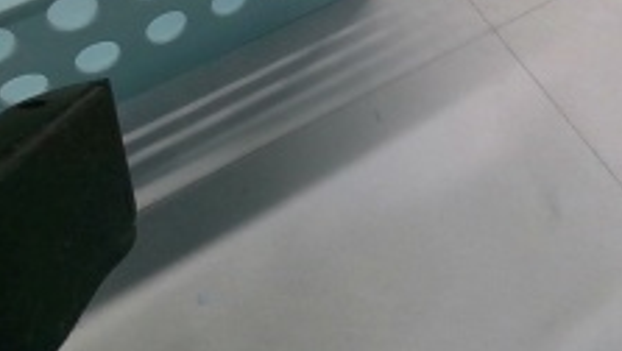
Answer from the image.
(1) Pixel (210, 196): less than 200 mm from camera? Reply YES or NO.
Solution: YES.
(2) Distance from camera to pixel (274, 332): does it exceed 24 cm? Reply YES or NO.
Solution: NO.
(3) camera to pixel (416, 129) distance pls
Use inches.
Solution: That's 6 in.
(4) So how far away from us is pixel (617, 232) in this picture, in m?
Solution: Approximately 0.14 m.
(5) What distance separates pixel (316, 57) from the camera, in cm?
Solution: I'd estimate 15 cm.
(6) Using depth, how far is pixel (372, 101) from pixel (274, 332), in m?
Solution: Roughly 0.06 m.
